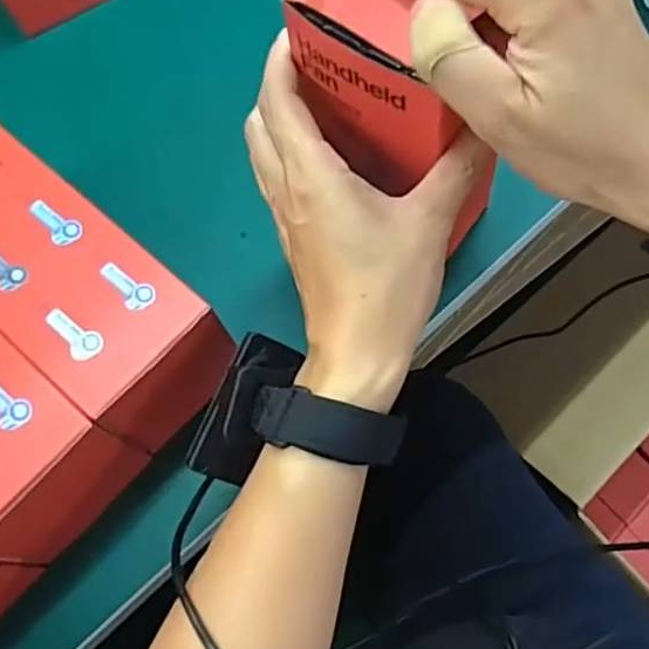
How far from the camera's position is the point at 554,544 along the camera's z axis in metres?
0.573

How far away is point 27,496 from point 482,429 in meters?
0.437

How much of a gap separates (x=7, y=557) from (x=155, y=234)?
31.7 cm

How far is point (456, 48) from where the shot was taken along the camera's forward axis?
21.6cm

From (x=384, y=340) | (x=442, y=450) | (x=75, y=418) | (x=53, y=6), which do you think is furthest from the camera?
(x=442, y=450)

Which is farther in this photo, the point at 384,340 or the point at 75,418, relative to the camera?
the point at 75,418

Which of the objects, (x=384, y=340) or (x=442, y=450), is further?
(x=442, y=450)

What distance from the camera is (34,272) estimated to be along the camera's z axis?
0.361 meters

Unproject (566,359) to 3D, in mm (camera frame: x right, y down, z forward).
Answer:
(277, 38, 739)

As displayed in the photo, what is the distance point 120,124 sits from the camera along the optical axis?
0.574 m

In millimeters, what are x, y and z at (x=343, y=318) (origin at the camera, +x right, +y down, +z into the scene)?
(11, -3, 292)

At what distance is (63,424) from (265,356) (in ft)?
0.307

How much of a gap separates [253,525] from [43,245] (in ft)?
0.595

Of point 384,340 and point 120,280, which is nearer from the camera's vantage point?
point 384,340

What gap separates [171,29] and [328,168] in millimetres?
335

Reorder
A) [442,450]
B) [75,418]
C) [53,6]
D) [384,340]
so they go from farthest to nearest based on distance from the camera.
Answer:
[442,450] → [53,6] → [75,418] → [384,340]

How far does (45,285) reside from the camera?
35.8cm

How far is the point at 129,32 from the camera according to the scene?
1.789ft

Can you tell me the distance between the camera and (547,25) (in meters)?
0.206

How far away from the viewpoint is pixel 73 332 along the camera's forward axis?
0.348m

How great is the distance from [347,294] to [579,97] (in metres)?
0.123

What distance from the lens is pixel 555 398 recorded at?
75.3cm

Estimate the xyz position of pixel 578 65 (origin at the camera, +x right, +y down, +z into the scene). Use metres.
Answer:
(0.083, -0.084, 0.208)
